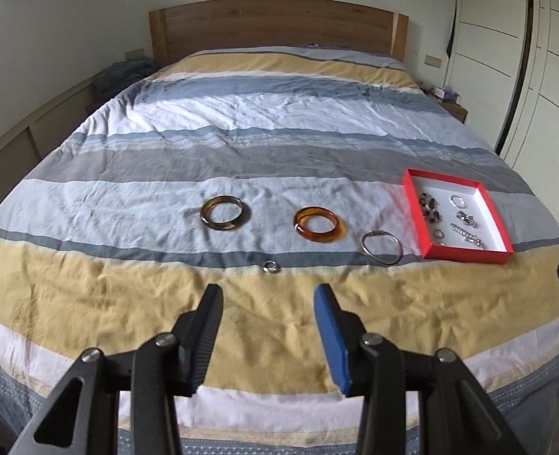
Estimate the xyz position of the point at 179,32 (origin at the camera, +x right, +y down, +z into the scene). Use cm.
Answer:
(-68.5, -136.6, 134.1)

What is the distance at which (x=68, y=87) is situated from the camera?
107.4 cm

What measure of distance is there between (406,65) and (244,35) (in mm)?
1267

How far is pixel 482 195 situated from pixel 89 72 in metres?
2.218

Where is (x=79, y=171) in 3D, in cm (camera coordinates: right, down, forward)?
(-50.9, -14.0, 50.4)

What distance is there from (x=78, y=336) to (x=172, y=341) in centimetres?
31.0

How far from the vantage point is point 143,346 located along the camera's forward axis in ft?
0.234

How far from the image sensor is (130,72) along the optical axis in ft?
4.427

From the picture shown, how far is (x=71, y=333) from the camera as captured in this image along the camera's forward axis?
24.8cm

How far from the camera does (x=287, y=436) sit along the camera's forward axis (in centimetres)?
20.2

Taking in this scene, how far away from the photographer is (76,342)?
0.794 feet

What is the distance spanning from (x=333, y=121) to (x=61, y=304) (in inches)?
32.16

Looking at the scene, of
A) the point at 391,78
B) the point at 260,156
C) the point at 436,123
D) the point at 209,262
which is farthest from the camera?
the point at 391,78

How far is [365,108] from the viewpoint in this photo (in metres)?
0.861

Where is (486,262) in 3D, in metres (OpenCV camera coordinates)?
(0.374, 0.065, 0.355)

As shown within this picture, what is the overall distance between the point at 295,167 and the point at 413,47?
1.898 meters

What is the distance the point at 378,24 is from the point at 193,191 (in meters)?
1.846

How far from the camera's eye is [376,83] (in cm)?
120.7

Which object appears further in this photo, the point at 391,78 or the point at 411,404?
the point at 391,78

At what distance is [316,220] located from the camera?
0.424 m

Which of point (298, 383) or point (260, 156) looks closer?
point (298, 383)

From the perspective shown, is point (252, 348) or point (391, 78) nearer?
point (252, 348)

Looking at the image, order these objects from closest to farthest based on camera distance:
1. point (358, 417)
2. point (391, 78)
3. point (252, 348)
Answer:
1. point (358, 417)
2. point (252, 348)
3. point (391, 78)
